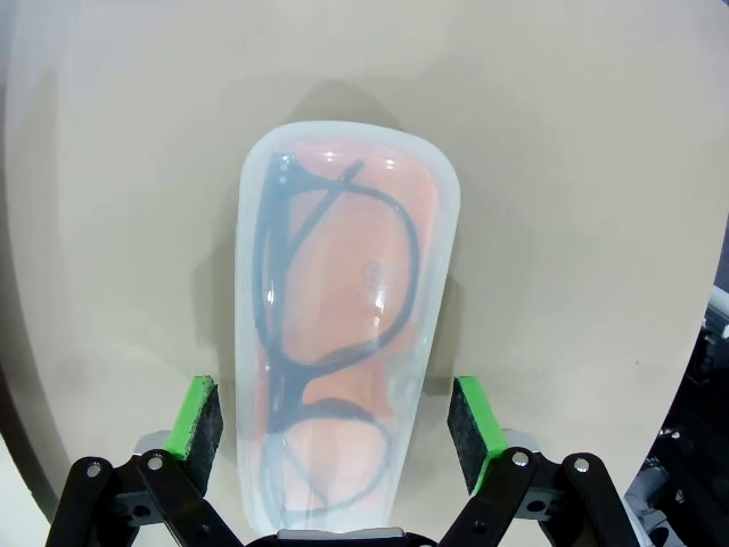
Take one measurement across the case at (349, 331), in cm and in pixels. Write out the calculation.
Physical size ~ 6.7 cm
Edge pixels: (234, 322), (432, 338)
Size in the image = sqrt((432 - 234)**2 + (338 - 322)**2) = 199 px
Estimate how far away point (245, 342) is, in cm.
13.6
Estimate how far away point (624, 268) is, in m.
0.146
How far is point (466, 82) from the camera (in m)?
0.122
